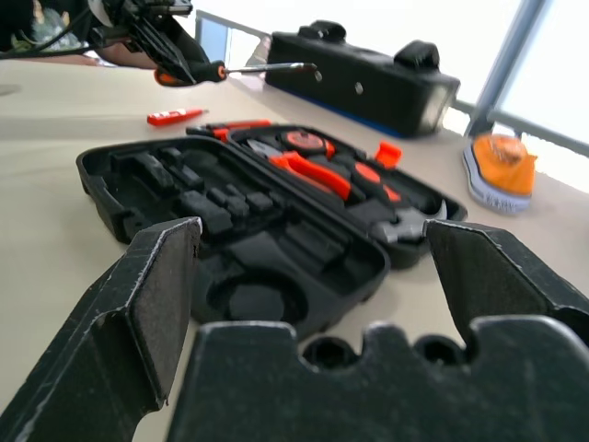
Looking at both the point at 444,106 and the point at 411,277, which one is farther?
the point at 444,106

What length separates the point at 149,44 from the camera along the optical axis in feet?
1.099

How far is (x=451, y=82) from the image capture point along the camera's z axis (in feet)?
2.106

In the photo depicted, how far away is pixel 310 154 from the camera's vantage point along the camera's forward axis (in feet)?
1.355

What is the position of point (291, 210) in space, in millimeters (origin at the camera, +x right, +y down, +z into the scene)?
(-1, -6, 300)

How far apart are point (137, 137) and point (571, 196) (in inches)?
24.26

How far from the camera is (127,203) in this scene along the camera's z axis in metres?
0.276

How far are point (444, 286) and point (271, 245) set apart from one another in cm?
15.8

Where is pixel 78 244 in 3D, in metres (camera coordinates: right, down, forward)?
(-0.145, 0.018, 0.245)

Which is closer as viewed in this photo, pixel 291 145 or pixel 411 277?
pixel 411 277

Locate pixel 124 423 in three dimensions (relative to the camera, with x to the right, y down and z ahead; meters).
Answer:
(-0.030, 0.036, 0.063)

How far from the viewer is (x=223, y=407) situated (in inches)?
1.62

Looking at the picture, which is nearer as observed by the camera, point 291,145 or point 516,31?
point 291,145

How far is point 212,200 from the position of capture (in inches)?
11.57

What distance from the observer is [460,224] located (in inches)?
3.54

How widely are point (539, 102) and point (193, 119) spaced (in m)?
0.743

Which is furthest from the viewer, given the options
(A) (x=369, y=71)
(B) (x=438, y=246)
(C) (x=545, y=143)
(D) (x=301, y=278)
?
(C) (x=545, y=143)

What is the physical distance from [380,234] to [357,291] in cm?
8.1

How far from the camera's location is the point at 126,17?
32.8 centimetres

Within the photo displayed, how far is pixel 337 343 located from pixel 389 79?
2.043 feet

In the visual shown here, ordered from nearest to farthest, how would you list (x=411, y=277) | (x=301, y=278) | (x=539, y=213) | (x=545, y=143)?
(x=301, y=278) < (x=411, y=277) < (x=539, y=213) < (x=545, y=143)

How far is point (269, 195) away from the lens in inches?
12.17

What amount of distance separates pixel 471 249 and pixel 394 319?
179 mm
